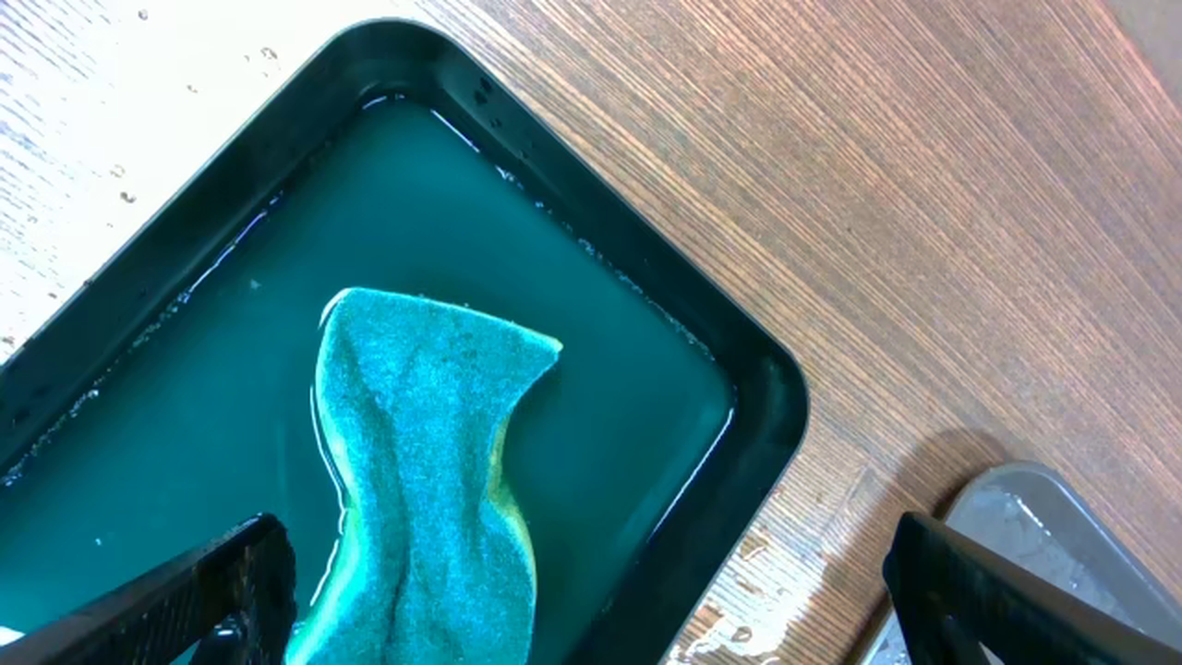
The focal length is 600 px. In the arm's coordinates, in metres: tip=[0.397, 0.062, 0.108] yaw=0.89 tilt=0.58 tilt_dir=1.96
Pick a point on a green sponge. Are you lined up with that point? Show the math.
Green sponge: pixel (429, 368)
Going straight down, the gripper lands at: (499, 459)
Offset right in the picture ≈ -0.021 m
Offset up in the picture ≈ 0.028 m
Picture right, in the arm's axes = (cos(yaw), sin(yaw)) = (cos(0.89), sin(0.89)) = (0.629, 0.777)
Picture up, in the arm's axes = (-sin(yaw), cos(yaw)) = (-0.777, 0.629)
Move = offset right × picture right + offset up × picture up = -0.021 × (0.629, 0.777) + 0.028 × (-0.777, 0.629) = (-0.035, 0.001) m
New position = tip + move = (0.397, 0.062) + (-0.035, 0.001) = (0.362, 0.063) m
Length of the move = √((-0.035)² + 0.001²) = 0.035 m
Lined up (within 0.02 m)? 0.035 ≥ 0.02, so no
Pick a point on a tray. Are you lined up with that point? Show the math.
Tray: pixel (392, 63)
Going straight down, the gripper lands at: (499, 459)
Offset right in the picture ≈ -0.034 m
Offset up in the picture ≈ 0.120 m
Picture right, in the arm's axes = (cos(yaw), sin(yaw)) = (cos(0.89), sin(0.89)) = (0.629, 0.777)
Picture up, in the arm's axes = (-sin(yaw), cos(yaw)) = (-0.777, 0.629)
Move = offset right × picture right + offset up × picture up = -0.034 × (0.629, 0.777) + 0.120 × (-0.777, 0.629) = (-0.115, 0.049) m
New position = tip + move = (0.397, 0.062) + (-0.115, 0.049) = (0.282, 0.111) m
Length of the move = √((-0.115)² + 0.049²) = 0.125 m
Lined up (within 0.02 m)? 0.125 ≥ 0.02, so no
